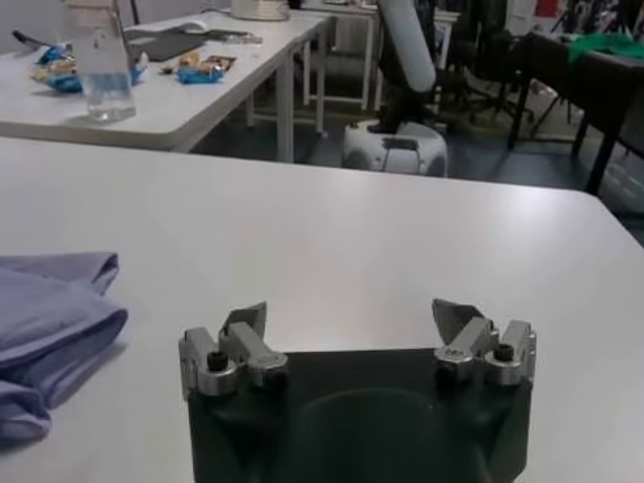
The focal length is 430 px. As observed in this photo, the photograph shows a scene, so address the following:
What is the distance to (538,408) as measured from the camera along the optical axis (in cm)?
27.9

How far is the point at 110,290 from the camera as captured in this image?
376 mm

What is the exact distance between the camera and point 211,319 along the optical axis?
351mm

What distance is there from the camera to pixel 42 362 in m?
0.28

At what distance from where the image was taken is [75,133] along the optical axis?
658 millimetres

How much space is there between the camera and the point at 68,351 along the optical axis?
28.8cm

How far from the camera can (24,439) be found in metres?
0.26

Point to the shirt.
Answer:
[15, 328]
